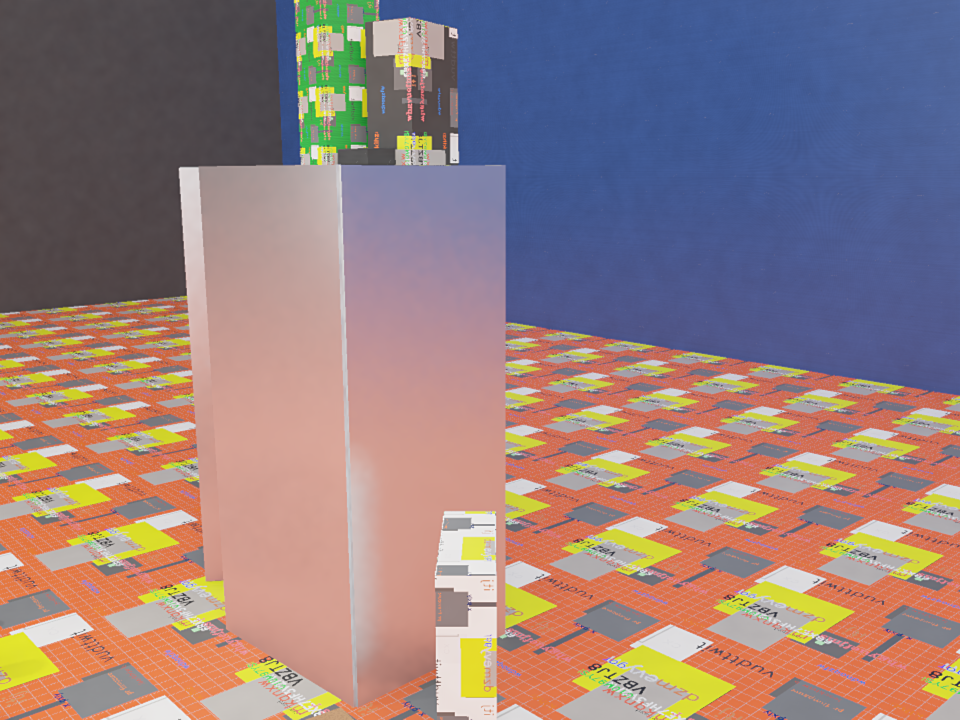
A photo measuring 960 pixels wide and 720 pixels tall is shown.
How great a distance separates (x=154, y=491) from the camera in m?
1.782

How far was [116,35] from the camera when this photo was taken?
4.209 meters

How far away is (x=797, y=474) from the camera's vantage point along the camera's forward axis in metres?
1.865

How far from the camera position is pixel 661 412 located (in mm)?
2348

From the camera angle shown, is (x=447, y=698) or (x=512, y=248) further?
(x=512, y=248)

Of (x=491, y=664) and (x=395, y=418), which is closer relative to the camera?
(x=491, y=664)

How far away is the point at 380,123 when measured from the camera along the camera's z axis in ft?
3.480

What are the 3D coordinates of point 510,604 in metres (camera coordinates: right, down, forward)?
(0.042, 0.336, 1.311)

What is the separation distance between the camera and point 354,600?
103.6cm

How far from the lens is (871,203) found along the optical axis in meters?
2.615

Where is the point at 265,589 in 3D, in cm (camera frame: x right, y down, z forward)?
(-26.0, 27.8, 115.9)

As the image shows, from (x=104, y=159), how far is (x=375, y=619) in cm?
373.8

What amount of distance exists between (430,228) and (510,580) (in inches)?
23.11

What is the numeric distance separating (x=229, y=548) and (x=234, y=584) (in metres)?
0.047

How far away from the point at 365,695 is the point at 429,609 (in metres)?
0.120

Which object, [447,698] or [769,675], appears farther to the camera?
[769,675]

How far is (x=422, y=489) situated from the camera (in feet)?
3.565
